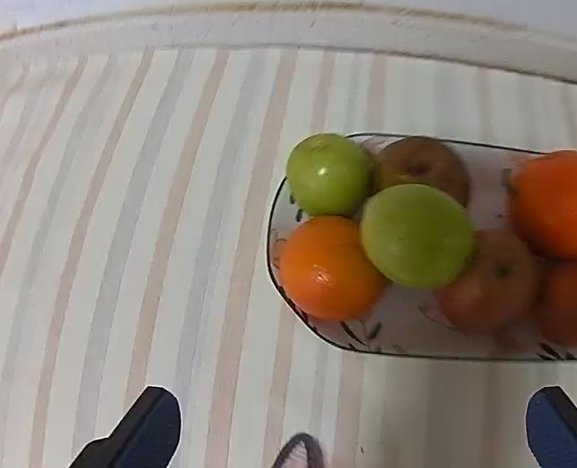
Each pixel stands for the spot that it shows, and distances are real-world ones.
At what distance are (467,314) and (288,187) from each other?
14.5 centimetres

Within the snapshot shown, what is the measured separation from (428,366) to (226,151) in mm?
222

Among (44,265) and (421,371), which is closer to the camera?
(421,371)

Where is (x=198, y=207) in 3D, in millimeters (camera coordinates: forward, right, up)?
(344, -68, 20)

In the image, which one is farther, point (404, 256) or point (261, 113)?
point (261, 113)

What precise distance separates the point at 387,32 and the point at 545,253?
0.767ft

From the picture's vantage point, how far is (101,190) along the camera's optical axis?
36.2 cm

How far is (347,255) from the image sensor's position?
25.1cm

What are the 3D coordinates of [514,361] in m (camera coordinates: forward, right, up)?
(0.272, 0.149, -0.085)

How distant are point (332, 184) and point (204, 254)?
113 mm

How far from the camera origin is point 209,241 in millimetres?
332

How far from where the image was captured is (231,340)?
300 millimetres

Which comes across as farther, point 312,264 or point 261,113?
point 261,113

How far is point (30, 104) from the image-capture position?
0.42m

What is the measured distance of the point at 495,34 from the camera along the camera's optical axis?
0.34 metres

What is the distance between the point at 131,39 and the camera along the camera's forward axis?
411 millimetres

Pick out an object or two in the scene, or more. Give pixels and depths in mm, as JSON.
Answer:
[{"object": "patterned oval plate", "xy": [408, 340], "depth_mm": 269}]

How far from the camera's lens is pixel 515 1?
319 mm
